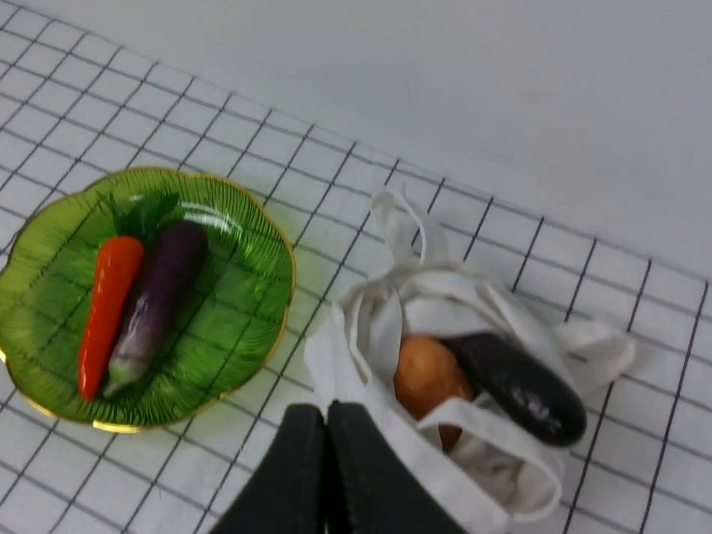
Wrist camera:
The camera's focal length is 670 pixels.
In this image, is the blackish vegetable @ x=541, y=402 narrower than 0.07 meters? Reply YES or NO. YES
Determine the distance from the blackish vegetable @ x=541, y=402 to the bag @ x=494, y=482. 0.061 meters
